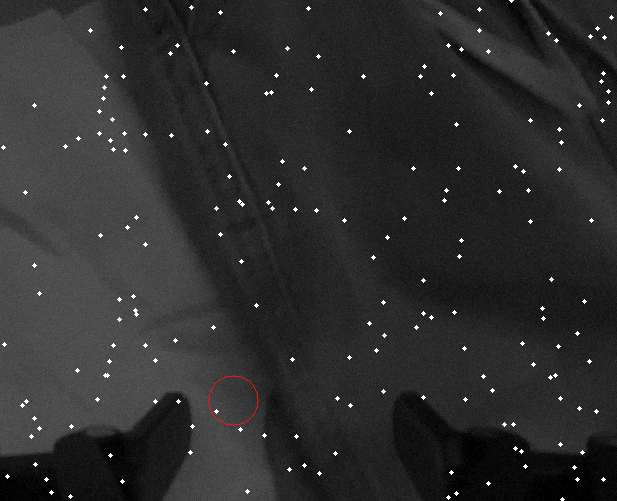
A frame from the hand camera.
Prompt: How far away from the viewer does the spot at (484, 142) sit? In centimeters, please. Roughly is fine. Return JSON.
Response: {"estimate_cm": 19}

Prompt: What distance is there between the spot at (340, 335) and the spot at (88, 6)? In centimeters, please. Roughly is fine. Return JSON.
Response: {"estimate_cm": 15}

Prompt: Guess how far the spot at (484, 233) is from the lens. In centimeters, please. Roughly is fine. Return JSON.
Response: {"estimate_cm": 19}

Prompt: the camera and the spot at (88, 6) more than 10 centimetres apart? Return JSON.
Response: {"estimate": true}

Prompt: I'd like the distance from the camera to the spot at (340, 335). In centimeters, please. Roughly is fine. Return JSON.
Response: {"estimate_cm": 18}

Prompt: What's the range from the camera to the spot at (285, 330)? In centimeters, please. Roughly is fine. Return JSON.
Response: {"estimate_cm": 17}

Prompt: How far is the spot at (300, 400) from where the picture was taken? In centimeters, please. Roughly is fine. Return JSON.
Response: {"estimate_cm": 17}

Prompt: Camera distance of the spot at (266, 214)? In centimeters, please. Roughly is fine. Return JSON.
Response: {"estimate_cm": 18}

